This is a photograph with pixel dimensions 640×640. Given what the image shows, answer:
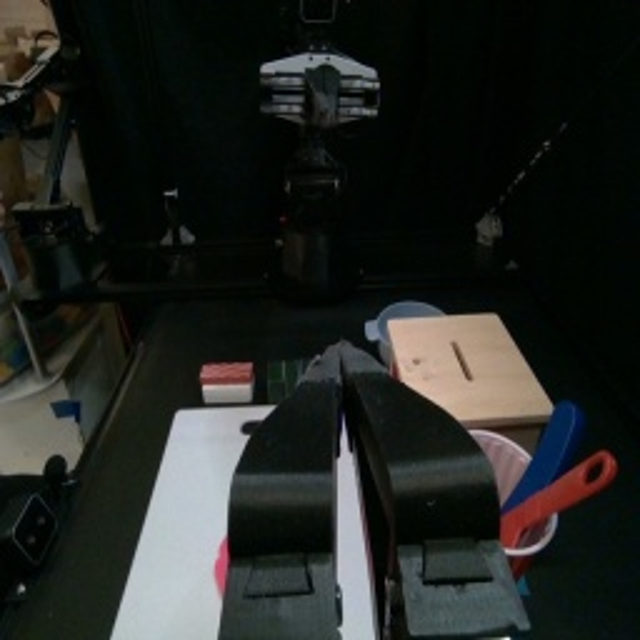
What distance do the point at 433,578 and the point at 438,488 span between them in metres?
0.012

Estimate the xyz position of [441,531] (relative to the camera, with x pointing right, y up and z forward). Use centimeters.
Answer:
(2.3, -2.9, 7.2)

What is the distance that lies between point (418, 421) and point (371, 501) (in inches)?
1.23

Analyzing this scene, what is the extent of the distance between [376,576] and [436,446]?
41 mm

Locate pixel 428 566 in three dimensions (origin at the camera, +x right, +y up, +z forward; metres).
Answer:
(0.020, -0.033, 0.070)

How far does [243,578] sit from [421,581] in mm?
32

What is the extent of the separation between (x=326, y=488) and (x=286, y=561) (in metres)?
0.012

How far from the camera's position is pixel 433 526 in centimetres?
7.1

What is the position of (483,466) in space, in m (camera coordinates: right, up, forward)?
(0.032, -0.021, 0.074)

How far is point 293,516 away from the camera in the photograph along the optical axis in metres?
0.071

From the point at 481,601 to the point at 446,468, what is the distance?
17mm

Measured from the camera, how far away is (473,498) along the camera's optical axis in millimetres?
71

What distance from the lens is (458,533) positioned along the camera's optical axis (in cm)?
7.2

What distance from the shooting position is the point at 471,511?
0.071 meters

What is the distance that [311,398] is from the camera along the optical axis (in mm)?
99

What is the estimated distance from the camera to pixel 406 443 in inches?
3.19

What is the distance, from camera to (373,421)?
0.090 metres

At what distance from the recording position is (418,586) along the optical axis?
6.8 cm
